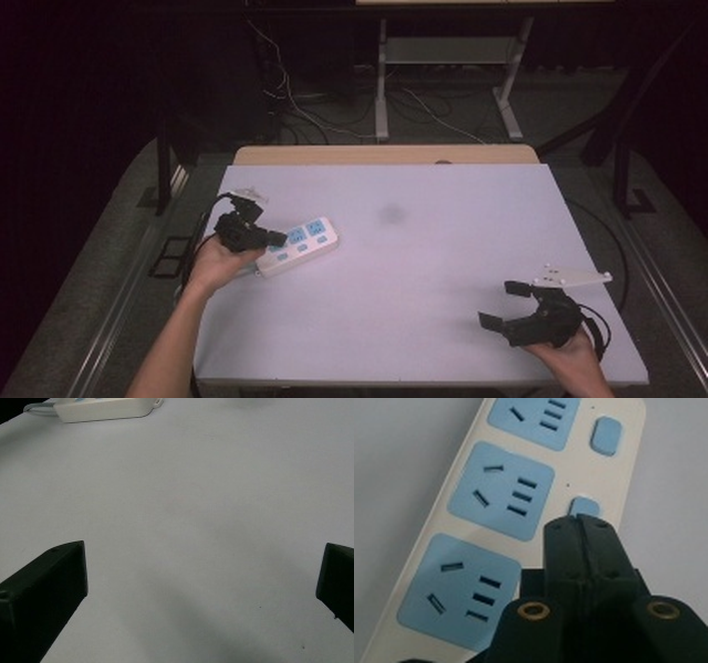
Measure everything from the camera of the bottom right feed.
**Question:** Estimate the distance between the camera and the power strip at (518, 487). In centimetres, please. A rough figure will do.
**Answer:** 15 centimeters

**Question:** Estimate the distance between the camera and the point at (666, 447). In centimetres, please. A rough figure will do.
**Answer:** 21 centimeters

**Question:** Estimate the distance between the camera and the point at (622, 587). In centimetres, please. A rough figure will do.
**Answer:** 8 centimeters

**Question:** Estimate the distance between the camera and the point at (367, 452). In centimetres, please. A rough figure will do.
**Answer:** 18 centimeters

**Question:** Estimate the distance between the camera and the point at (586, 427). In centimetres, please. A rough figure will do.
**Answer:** 17 centimeters

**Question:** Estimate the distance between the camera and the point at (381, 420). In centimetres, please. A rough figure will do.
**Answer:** 18 centimeters

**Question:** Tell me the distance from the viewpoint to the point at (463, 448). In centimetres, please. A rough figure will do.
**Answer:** 15 centimeters

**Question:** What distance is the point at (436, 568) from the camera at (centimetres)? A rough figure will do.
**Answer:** 14 centimeters

